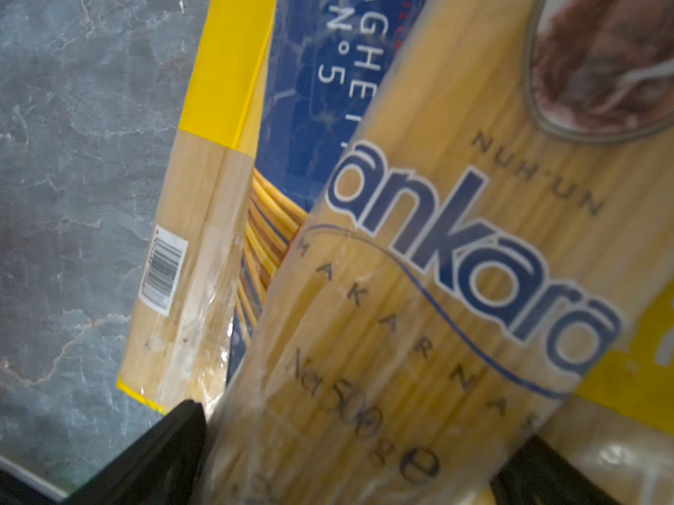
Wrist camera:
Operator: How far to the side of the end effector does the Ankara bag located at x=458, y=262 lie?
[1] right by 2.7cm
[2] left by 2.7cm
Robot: [1] right by 2.7cm
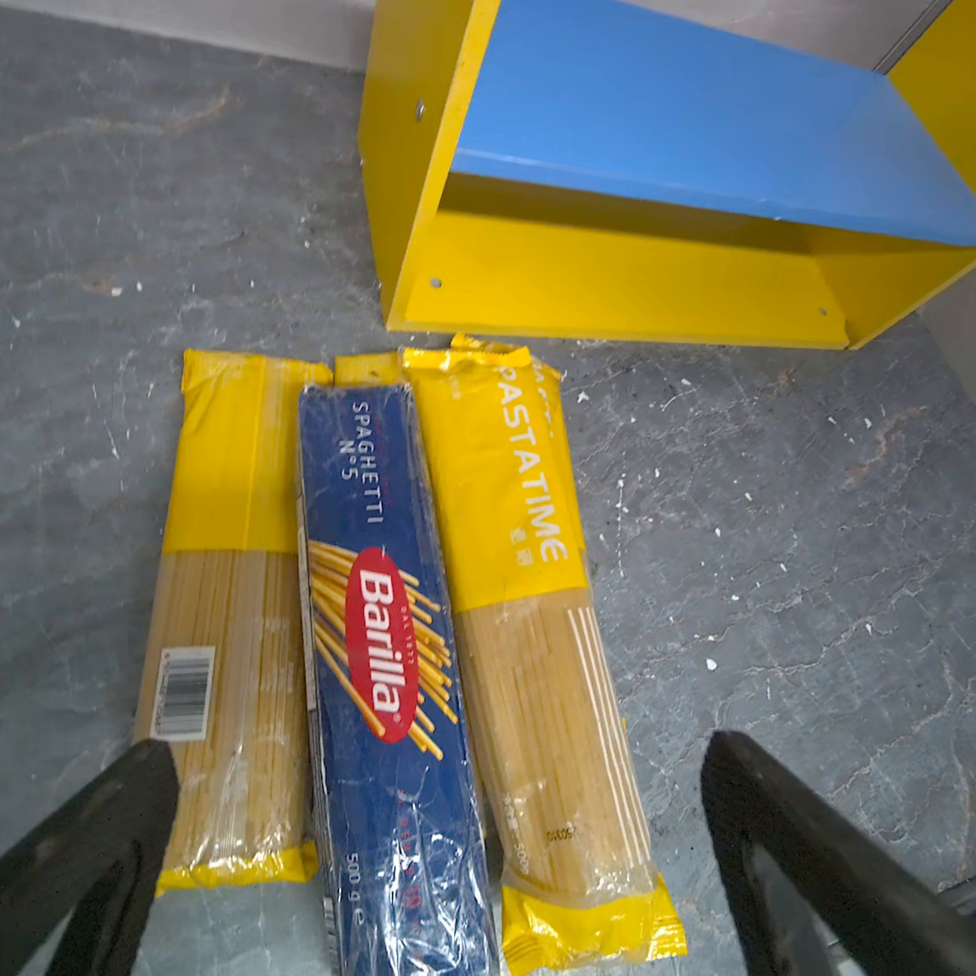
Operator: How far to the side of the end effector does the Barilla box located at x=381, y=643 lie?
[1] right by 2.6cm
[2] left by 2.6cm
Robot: [2] left by 2.6cm
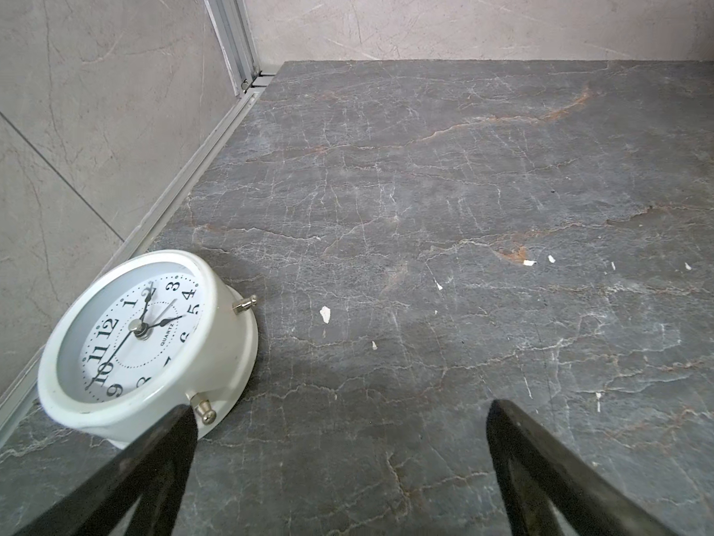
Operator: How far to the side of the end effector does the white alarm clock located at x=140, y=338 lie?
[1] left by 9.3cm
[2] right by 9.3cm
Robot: [1] left by 9.3cm
